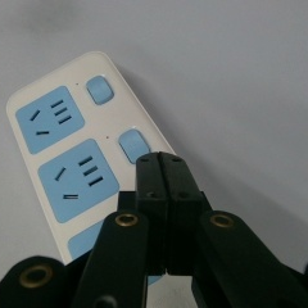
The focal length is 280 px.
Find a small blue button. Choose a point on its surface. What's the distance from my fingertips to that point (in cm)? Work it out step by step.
Where the fingertips would meet: at (151, 170), depth ≈ 11.2 cm
Small blue button: at (134, 145), depth ≈ 13.9 cm
Ahead = object depth - fingertip depth = 13.9 - 11.2 = 2.7 cm
Right of the fingertips ≈ -0.6 cm
Down from the fingertips ≈ -1.1 cm
Straight-line distance = sqrt(ahead^2 + right^2 + down^2) = sqrt(2.7^2 + (-0.6)^2 + (-1.1)^2) = 3.0 cm
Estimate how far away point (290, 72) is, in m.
0.171
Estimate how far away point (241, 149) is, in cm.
15.8
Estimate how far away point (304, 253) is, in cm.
13.3
